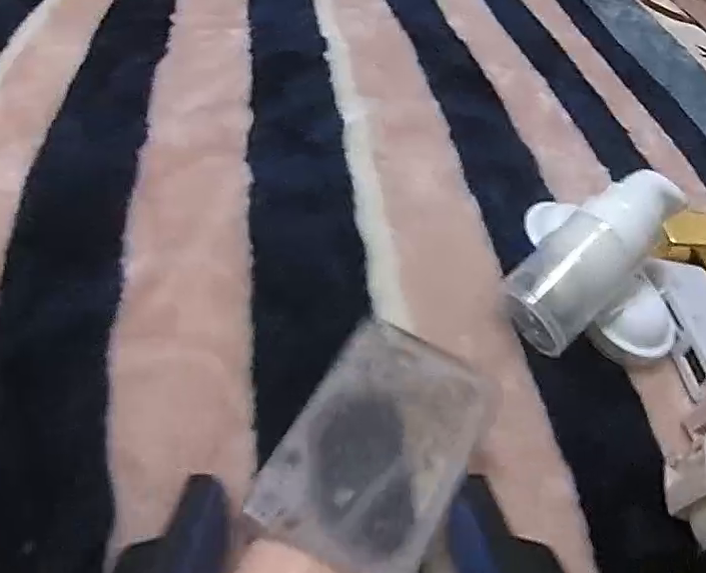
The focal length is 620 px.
The range from the camera to the spot at pixel (362, 163) is 199 millimeters.
The picture puts the spot at pixel (377, 377) at a depth of 117 millimeters.
The range from the camera to the spot at pixel (106, 99) is 198 millimeters.
Subtracting the depth of the spot at pixel (190, 331) from that of the spot at pixel (469, 212) gives 52 millimeters.
The estimated depth of the spot at pixel (1, 162) from the camera is 168 millimeters.
